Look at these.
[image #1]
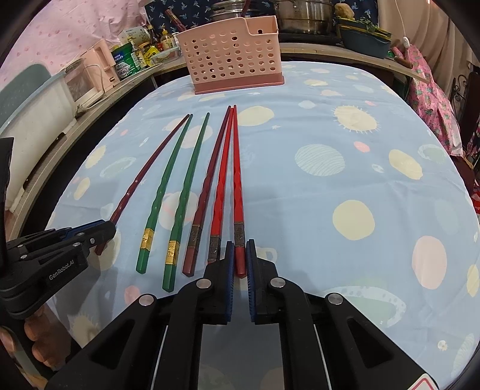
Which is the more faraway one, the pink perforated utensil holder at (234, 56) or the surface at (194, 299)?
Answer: The pink perforated utensil holder at (234, 56).
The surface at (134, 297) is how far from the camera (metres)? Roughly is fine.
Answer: 0.12 metres.
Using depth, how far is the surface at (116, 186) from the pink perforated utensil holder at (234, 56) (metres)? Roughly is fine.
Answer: 0.29 metres.
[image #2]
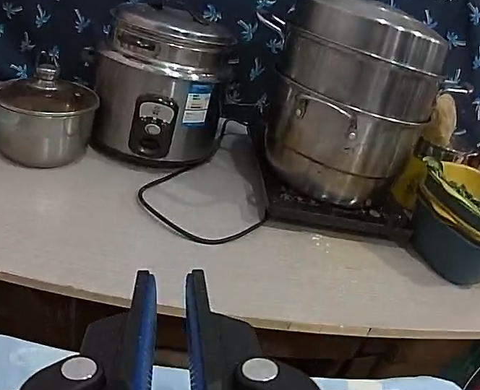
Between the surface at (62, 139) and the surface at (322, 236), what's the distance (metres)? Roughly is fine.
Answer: 0.46 metres.
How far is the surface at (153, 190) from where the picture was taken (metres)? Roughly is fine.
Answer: 0.72 metres.
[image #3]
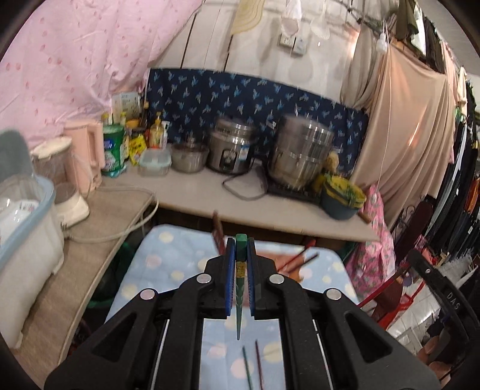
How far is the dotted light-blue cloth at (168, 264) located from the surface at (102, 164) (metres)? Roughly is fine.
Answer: 0.39 metres.
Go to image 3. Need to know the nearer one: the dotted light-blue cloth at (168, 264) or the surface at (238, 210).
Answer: The dotted light-blue cloth at (168, 264).
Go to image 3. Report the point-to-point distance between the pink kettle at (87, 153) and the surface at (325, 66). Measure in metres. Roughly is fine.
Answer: 1.38 metres.
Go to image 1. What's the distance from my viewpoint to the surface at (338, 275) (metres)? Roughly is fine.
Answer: 0.10 metres.
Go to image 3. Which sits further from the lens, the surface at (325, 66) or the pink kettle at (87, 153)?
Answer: The surface at (325, 66).
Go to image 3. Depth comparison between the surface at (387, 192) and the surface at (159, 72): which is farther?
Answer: The surface at (387, 192).
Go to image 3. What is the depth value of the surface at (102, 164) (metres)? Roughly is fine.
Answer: 0.48 metres.
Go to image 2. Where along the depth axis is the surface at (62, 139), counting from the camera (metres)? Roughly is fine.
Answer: 0.68 metres.
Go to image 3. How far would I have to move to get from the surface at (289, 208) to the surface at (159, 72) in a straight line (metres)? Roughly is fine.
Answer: 1.08 metres.
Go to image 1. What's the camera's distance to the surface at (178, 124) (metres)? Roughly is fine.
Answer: 0.26 metres.
